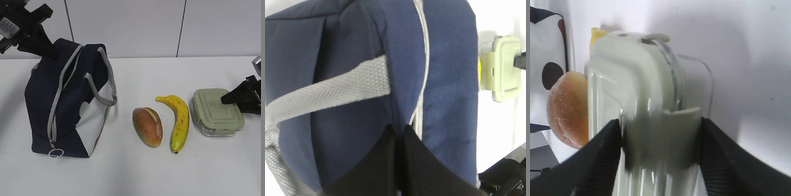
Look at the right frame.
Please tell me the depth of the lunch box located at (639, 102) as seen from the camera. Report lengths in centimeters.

Approximately 9.7 centimeters.

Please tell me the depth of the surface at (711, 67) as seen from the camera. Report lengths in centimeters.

Approximately 14.2 centimeters.

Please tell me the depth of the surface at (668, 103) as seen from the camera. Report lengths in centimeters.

Approximately 9.2 centimeters.

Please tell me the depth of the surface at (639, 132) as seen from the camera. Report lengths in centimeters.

Approximately 9.8 centimeters.

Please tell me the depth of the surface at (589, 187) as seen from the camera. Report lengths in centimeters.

Approximately 6.7 centimeters.

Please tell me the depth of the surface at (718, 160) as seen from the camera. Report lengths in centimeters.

Approximately 8.5 centimeters.

